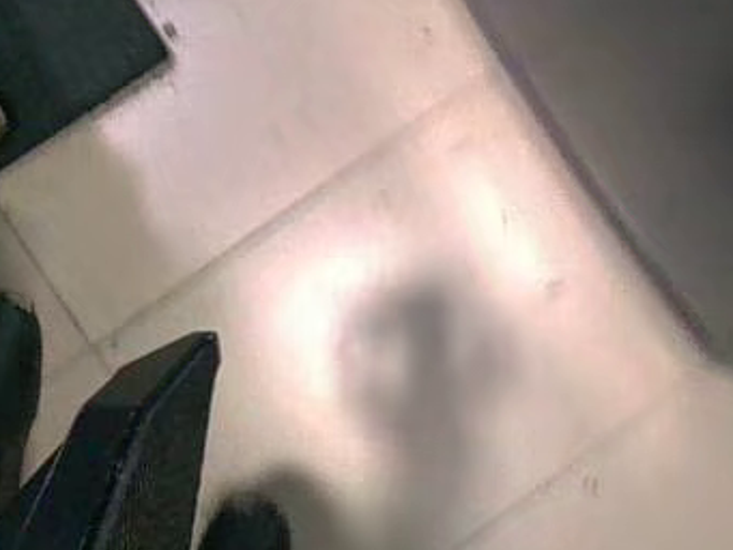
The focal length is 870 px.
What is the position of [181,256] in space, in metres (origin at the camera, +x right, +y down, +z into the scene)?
(-0.140, -0.014, 0.670)

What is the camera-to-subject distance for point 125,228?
2.199 ft

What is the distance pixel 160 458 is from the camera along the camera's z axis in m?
0.09

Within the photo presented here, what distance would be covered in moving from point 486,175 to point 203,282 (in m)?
0.23

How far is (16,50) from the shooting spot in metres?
0.66

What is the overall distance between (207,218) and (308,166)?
87 millimetres

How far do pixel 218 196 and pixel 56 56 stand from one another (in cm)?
16.2

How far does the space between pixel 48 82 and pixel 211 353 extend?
24.20 inches

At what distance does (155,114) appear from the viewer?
67.4 centimetres

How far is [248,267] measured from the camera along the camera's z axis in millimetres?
671

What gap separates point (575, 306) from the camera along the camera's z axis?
67.2cm

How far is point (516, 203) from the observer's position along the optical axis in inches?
26.62

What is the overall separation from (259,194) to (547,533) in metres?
0.34

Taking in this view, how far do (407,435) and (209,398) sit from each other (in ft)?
1.85

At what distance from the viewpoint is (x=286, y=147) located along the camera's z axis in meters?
0.68

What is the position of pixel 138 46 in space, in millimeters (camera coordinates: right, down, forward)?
(-174, -176, 668)

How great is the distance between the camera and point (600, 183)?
2.038 feet

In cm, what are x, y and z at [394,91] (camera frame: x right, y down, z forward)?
(2.3, -14.5, 67.8)
